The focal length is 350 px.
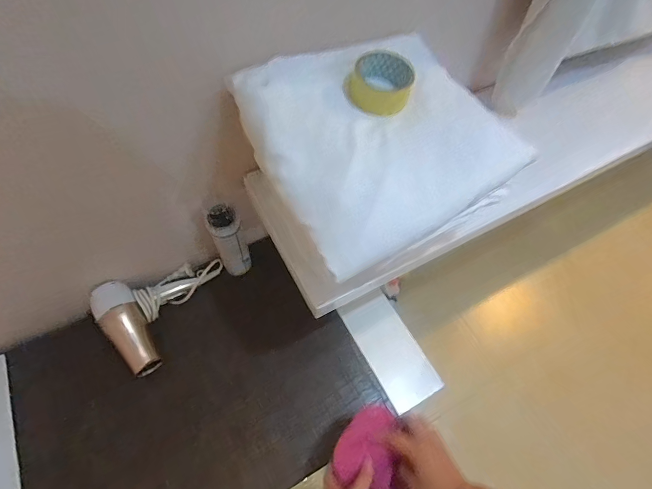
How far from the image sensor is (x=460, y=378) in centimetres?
151.1

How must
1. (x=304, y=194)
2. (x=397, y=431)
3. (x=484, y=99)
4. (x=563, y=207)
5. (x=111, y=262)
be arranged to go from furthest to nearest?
(x=563, y=207), (x=484, y=99), (x=111, y=262), (x=397, y=431), (x=304, y=194)

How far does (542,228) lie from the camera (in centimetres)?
127.9

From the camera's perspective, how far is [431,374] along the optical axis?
773mm

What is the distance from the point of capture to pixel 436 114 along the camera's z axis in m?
0.522

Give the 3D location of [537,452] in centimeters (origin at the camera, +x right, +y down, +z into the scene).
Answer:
(80.4, 79.1, 134.4)

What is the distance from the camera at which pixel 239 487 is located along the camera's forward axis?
0.653m

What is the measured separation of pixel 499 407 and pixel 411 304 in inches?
20.84

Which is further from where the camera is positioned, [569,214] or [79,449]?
[569,214]

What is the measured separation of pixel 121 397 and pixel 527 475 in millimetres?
1452

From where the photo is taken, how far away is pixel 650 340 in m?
1.431

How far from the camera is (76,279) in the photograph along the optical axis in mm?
733

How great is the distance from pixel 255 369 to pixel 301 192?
0.482 meters

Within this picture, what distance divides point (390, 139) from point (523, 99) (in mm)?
532

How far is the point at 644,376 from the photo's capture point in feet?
4.769

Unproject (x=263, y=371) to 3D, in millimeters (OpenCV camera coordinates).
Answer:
(-136, 278, 776)

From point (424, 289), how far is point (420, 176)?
1.078 meters

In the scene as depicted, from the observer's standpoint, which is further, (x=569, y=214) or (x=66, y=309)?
(x=569, y=214)

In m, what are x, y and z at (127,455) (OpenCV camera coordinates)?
(-0.381, 0.406, 0.680)

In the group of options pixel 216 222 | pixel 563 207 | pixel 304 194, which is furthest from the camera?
pixel 563 207

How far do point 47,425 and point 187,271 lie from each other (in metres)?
0.389

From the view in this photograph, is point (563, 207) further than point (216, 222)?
Yes

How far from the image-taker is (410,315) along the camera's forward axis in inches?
59.94
